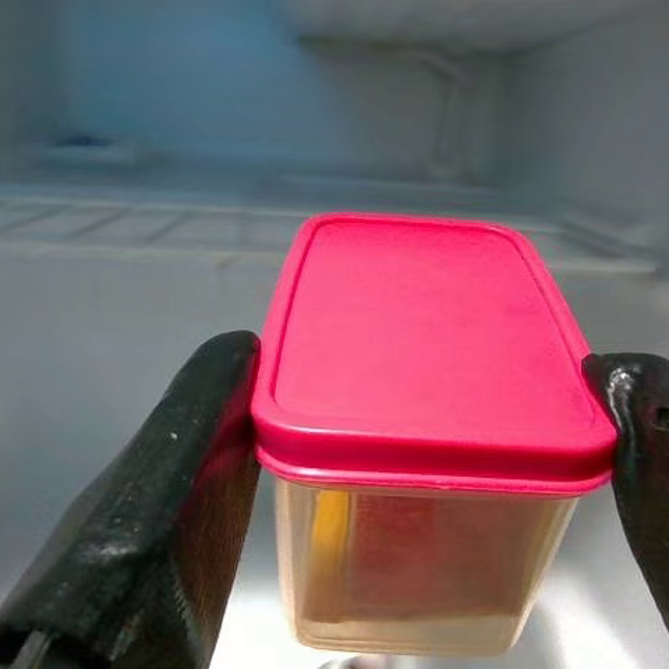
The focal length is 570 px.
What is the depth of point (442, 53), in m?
0.400
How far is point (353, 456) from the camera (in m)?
0.079
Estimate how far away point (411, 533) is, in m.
0.091
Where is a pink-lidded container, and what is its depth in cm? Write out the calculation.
Position in the image: (435, 435)
Endpoints: (255, 426), (613, 447)
Apparent span = √((613 − 255)² + (447 − 426)²) = 359 px
Physical span ≈ 5.1 cm
Distance from the camera = focal length × physical span / apparent span = 570 × 5.1 / 359 = 8.1 cm
